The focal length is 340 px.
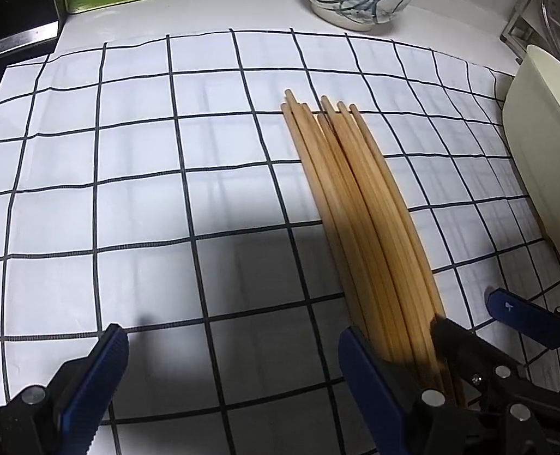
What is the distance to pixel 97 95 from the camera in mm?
176

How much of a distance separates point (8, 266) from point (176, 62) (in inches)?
6.44

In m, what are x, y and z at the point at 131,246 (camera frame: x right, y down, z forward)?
(-0.068, 0.009, 0.144)

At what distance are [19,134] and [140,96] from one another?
8.1 cm

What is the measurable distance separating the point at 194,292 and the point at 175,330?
19mm

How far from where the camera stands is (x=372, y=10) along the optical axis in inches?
9.68

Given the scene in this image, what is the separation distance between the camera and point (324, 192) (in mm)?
181

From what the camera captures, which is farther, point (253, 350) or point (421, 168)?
point (421, 168)

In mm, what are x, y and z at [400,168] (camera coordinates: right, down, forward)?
(78, -38, 203)

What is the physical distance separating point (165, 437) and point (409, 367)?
0.383ft

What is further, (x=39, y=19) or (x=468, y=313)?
(x=39, y=19)

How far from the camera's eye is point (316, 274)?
159 millimetres

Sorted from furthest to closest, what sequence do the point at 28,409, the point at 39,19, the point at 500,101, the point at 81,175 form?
1. the point at 500,101
2. the point at 39,19
3. the point at 81,175
4. the point at 28,409

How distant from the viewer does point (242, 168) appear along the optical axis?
177mm

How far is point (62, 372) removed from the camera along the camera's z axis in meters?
0.073

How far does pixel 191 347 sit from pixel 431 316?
4.75 inches

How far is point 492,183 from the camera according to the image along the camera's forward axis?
0.736 ft

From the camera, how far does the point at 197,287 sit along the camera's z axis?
143 millimetres

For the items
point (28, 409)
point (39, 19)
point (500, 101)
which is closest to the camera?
point (28, 409)

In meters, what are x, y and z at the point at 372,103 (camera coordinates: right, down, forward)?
(0.070, -0.091, 0.228)

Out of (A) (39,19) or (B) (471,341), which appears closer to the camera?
(B) (471,341)

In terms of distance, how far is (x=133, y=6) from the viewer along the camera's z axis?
0.815 ft

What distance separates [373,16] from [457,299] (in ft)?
0.807
